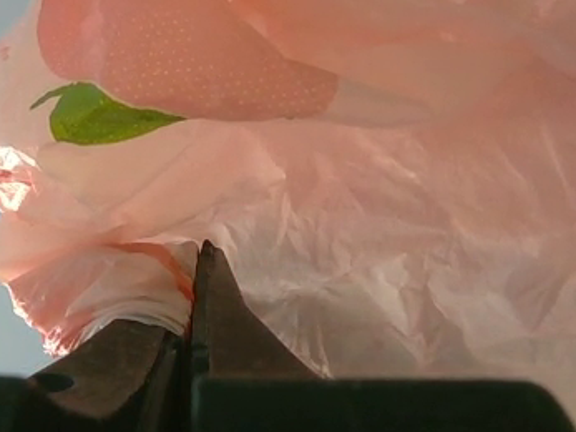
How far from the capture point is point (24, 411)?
34mm

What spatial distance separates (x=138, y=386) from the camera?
7.2 centimetres

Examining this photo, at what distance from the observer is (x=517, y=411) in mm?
35

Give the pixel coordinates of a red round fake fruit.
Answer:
[176,45]

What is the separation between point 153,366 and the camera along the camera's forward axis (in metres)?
0.081
